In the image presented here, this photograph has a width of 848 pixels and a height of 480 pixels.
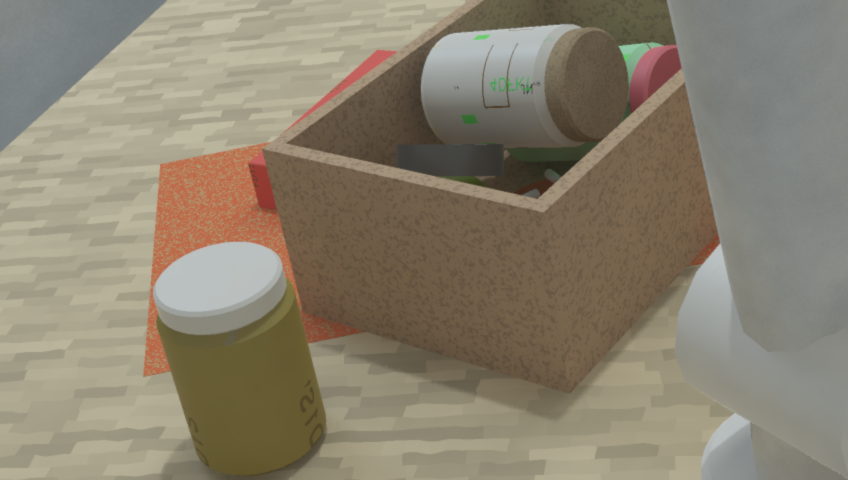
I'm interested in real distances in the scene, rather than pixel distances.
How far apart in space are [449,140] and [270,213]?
0.165 metres

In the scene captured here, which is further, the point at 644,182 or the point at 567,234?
the point at 644,182

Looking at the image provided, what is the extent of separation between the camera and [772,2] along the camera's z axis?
0.541 metres

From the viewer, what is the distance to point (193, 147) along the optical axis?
1.190 m

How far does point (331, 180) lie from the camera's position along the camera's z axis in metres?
0.878

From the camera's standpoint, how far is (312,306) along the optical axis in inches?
37.57

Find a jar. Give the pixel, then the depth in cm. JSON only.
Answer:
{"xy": [239, 358], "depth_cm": 78.7}

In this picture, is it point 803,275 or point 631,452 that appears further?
point 631,452

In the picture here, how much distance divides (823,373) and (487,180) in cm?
45.8

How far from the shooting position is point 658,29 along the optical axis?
1047 mm

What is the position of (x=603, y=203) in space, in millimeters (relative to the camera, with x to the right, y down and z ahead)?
(99, -20, 836)

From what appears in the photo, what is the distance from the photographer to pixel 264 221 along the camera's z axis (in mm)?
1071

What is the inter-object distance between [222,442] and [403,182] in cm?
17.3

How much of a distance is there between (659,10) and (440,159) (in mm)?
237

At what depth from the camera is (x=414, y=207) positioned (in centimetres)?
84.6

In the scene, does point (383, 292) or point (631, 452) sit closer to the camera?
point (631, 452)

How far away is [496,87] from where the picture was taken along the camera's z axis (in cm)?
93.0

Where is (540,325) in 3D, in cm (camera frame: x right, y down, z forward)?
(6.4, 4.7, 83.4)
